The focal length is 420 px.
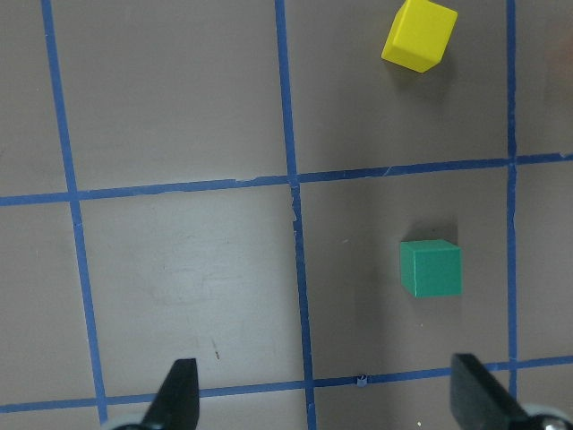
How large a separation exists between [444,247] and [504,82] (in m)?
0.193

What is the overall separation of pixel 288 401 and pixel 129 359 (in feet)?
0.628

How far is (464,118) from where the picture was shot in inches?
17.81

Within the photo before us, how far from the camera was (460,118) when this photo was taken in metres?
0.452

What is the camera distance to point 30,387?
47.9 centimetres

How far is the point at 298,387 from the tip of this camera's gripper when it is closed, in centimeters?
35.7

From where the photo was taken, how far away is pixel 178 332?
1.558 feet

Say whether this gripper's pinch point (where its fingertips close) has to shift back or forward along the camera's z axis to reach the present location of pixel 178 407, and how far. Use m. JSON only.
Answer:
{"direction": "back", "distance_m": 0.039}

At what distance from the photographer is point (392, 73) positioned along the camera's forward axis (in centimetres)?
44.5

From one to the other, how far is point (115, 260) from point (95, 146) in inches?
4.96

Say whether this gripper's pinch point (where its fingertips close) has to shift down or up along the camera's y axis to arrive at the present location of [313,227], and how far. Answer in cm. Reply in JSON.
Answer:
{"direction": "up", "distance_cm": 4.6}

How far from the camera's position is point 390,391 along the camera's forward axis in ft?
1.610

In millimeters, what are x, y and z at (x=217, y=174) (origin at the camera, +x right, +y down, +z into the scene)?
(-78, -46, 453)

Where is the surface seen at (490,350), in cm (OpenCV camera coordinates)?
(23.6, 15.7, 48.7)

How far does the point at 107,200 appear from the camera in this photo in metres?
0.454

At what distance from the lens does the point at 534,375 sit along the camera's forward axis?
0.493 meters

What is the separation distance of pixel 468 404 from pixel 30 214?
1.550 feet

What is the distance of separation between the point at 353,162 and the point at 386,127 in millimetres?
52

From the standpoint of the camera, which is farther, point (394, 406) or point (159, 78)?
point (394, 406)

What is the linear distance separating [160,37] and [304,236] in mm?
261

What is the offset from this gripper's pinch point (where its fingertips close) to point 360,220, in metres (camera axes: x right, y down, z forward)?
(0.067, -0.053, 0.303)

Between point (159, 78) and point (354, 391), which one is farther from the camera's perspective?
point (354, 391)

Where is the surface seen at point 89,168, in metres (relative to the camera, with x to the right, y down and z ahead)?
(-0.215, -0.052, 0.449)

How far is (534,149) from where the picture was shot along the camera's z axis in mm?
458

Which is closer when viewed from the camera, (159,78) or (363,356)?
(159,78)
